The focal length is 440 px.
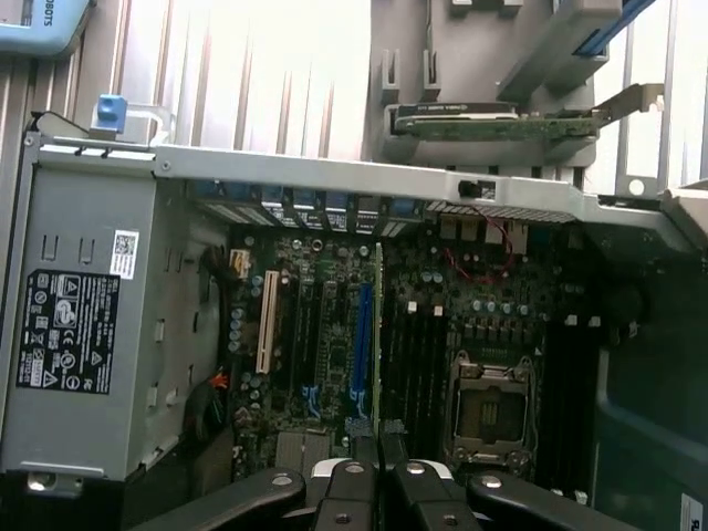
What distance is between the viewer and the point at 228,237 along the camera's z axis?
0.373m

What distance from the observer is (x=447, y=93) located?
1.307 feet

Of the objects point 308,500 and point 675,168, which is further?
point 675,168

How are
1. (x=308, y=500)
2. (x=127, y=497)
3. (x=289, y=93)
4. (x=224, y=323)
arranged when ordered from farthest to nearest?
1. (x=289, y=93)
2. (x=224, y=323)
3. (x=127, y=497)
4. (x=308, y=500)

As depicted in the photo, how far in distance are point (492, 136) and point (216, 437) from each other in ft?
1.036

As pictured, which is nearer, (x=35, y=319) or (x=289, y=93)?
(x=35, y=319)

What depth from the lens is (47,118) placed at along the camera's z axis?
239mm

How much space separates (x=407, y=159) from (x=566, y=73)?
15.9cm

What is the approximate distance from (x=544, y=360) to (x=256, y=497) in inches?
13.67

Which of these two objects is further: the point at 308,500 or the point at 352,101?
the point at 352,101

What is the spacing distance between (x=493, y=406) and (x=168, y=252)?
0.937ft

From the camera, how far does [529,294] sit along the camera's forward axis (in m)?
0.378

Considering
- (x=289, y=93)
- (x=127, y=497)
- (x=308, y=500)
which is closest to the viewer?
(x=308, y=500)

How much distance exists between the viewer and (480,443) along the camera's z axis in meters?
0.369

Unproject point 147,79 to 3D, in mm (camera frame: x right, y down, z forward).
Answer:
(-190, -177, 399)

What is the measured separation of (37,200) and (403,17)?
0.338 meters

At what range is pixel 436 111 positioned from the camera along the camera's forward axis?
326mm

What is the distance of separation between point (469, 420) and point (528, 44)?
1.138ft

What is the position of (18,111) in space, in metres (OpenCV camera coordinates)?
(-0.303, -0.144, 0.390)

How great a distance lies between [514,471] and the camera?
370 mm

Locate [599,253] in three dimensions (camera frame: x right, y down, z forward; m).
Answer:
(0.215, -0.015, 0.379)

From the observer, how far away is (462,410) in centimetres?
37.1

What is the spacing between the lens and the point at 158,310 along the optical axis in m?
0.255
